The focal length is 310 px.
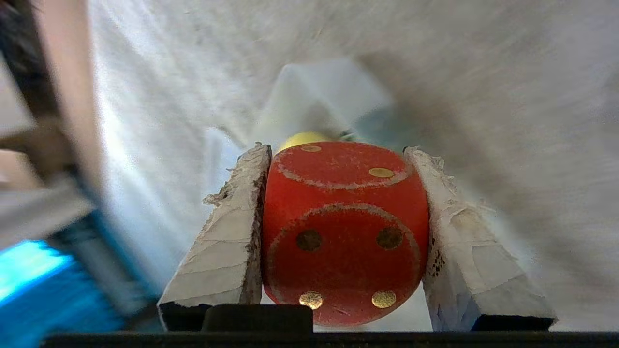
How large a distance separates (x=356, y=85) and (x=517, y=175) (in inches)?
6.55

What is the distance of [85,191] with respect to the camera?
192.8 cm

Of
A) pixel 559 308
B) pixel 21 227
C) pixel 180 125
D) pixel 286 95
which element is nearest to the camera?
pixel 559 308

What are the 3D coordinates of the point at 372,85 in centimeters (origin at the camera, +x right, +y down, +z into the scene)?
(6.1, -8.8, 30.5)

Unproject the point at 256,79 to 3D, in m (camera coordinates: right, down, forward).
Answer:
(-0.075, -0.133, 0.433)

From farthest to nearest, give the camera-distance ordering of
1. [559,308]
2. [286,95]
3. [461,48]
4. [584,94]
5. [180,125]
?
[180,125] > [286,95] > [559,308] > [461,48] > [584,94]

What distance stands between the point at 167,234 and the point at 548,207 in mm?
1351

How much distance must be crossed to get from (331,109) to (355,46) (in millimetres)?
77

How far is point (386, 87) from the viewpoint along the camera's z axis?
0.970ft

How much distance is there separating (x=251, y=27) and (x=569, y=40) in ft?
1.080

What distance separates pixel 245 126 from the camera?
19.76 inches

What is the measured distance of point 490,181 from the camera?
0.869 feet

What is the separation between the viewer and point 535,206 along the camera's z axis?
0.812ft

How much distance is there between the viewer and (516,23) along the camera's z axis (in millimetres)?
208

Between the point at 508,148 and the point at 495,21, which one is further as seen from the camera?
the point at 508,148

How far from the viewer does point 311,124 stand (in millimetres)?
390

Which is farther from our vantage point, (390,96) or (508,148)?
(390,96)

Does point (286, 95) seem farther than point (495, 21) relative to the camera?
Yes

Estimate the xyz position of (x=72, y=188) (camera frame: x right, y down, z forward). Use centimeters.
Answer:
(-143.2, 7.9, 186.6)

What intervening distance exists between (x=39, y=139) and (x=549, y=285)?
2076 millimetres

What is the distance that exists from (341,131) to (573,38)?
0.693ft

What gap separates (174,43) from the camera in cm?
55.6

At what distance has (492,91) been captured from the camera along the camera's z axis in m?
0.235
